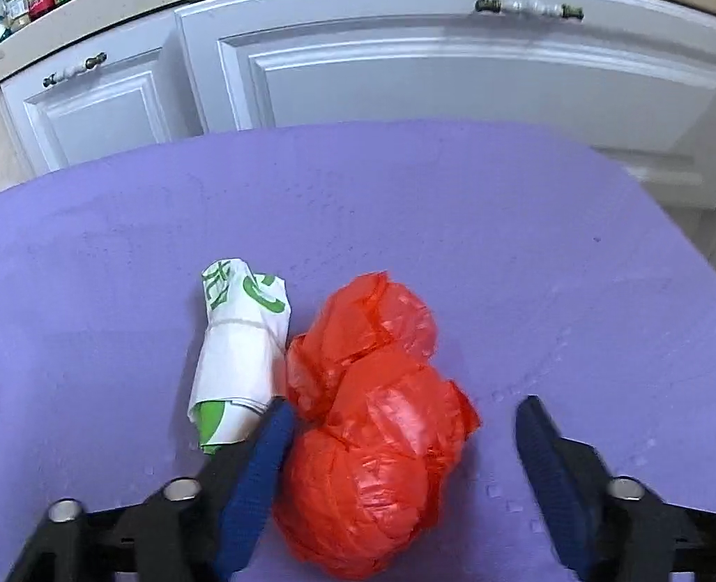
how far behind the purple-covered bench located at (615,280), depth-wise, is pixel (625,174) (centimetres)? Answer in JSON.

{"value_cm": 7.3}

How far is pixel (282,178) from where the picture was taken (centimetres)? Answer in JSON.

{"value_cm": 25.4}

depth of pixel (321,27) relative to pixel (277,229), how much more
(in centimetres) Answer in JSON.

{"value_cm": 17.9}

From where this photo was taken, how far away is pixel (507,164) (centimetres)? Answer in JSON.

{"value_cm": 24.3}

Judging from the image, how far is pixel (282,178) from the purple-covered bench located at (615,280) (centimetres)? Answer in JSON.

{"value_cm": 19.3}

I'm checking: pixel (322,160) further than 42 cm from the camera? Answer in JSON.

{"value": false}

